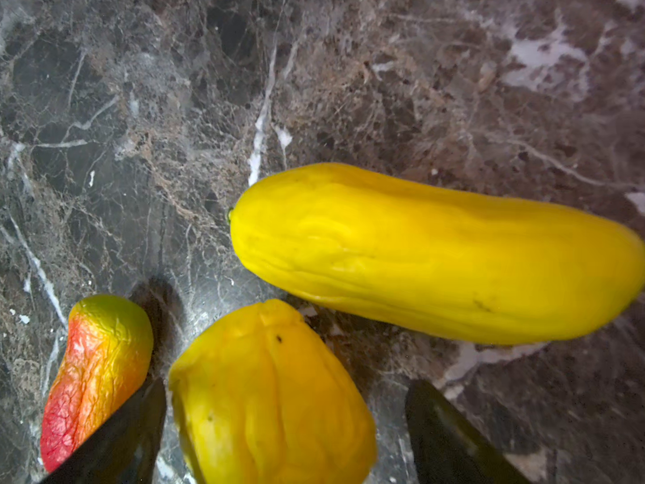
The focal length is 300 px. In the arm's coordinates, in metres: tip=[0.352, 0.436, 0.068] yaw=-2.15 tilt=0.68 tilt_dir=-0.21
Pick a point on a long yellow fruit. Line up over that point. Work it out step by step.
Long yellow fruit: at (445, 263)
Spot straight below the gripper: (284, 392)
Gap right in the picture ≈ 0.047 m
Gap up in the picture ≈ 0.038 m
Picture right, in the arm's axes = (cos(yaw), sin(yaw)) = (cos(-2.15), sin(-2.15)) = (-0.547, -0.837)
Picture up, in the arm's axes = (-sin(yaw), cos(yaw)) = (0.837, -0.547)
Move = gap right × picture right + gap up × picture up = 0.047 × (-0.547, -0.837) + 0.038 × (0.837, -0.547) = (0.006, -0.060) m
New position = tip + move = (0.352, 0.436) + (0.006, -0.060) = (0.358, 0.376) m
Length of the move = √(0.006² + (-0.060)²) = 0.060 m
Lined up before the move (within 0.02 m)? 0.060 ≥ 0.02, so no
